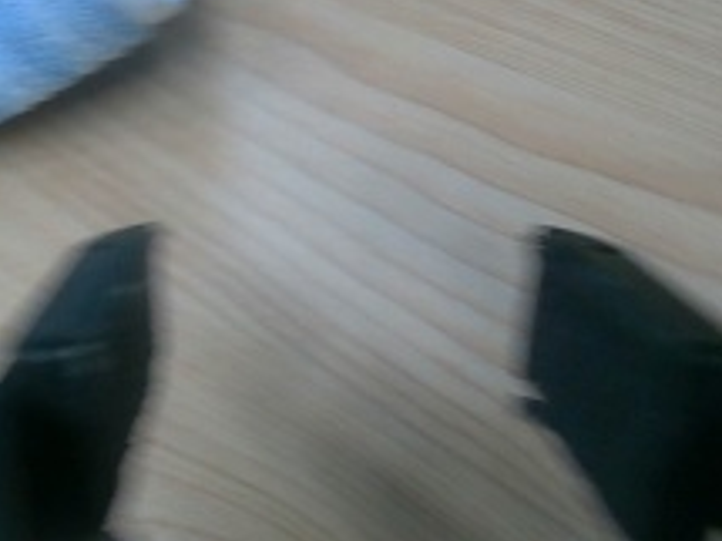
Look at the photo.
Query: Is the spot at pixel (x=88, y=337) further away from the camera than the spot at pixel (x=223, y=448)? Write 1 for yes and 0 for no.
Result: 0
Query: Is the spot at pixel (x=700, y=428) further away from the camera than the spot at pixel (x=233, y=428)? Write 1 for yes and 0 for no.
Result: 0
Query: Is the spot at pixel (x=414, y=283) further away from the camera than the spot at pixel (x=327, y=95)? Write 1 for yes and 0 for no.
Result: 0
